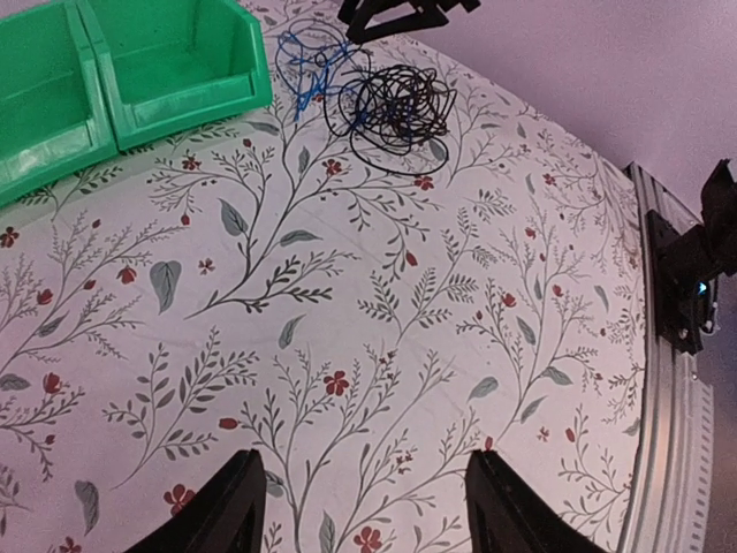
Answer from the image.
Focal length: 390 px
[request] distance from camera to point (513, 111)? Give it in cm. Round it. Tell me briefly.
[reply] The depth is 43 cm.
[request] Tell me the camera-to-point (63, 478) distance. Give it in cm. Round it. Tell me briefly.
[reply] Maybe 14 cm.
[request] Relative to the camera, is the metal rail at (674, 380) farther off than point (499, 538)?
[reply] Yes.
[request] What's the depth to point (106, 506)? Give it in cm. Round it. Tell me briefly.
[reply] Point (106, 506) sits about 14 cm away.
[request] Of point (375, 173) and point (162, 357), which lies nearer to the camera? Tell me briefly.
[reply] Pretty sure it's point (162, 357).
